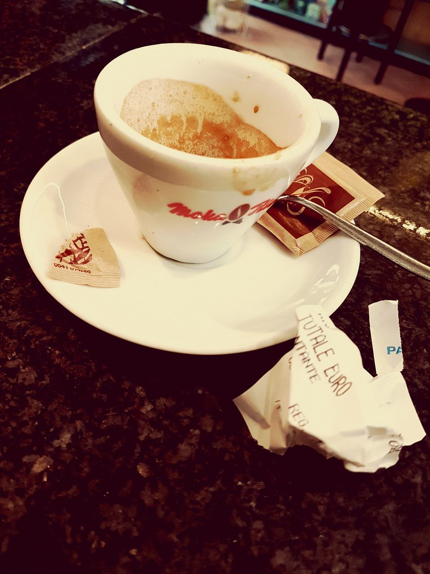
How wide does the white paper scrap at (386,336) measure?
1.0 centimetres
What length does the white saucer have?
11.5 centimetres
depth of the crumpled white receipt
16.1 centimetres
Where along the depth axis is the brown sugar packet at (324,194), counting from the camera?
22.9 centimetres
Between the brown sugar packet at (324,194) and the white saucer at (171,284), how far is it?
7.4 centimetres
